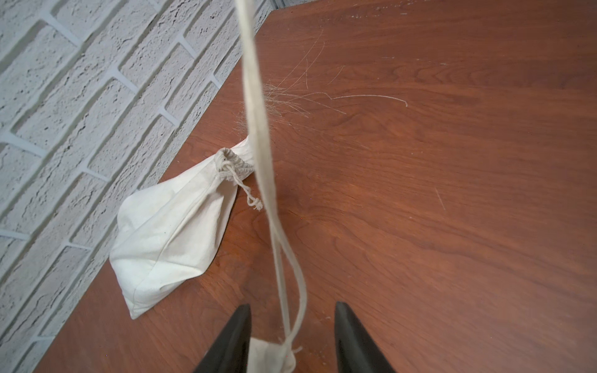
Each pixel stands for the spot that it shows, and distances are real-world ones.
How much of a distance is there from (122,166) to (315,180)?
0.397 meters

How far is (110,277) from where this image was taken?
413 mm

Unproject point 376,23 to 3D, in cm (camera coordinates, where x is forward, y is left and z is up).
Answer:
(35.8, -14.1, 27.1)

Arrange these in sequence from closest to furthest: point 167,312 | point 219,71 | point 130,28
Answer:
1. point 167,312
2. point 130,28
3. point 219,71

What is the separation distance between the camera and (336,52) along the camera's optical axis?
0.375m

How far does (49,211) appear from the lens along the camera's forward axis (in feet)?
1.188

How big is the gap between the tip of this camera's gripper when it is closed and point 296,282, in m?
0.158

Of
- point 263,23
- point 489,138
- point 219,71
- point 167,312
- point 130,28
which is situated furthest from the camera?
point 263,23

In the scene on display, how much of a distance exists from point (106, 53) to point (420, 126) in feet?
1.671

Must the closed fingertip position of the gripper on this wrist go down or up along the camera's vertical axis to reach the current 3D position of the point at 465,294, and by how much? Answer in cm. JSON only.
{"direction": "down", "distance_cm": 3.2}

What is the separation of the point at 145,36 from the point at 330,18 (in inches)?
14.04

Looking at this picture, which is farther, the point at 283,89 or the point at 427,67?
the point at 283,89

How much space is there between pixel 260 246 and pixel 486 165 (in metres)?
0.270

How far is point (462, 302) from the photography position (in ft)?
0.583

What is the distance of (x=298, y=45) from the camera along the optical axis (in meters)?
0.436

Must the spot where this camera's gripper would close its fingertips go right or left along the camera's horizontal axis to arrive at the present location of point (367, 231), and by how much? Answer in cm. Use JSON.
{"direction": "right", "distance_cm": 8.2}

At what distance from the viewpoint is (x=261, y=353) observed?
23.0 cm

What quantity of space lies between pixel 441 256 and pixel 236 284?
0.239 metres

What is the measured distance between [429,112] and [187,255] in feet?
1.157

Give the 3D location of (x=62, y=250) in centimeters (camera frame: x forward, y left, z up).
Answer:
(38.9, 43.3, -10.1)

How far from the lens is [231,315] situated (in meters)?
0.267

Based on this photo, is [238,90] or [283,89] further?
[238,90]

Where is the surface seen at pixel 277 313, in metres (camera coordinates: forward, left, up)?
(0.241, 0.019, -0.131)

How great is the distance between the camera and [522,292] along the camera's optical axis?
0.165 meters

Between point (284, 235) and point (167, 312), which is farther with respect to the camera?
point (167, 312)

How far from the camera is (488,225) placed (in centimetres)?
19.1

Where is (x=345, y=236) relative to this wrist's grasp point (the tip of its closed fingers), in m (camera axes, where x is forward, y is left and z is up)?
(0.147, -0.059, 0.003)
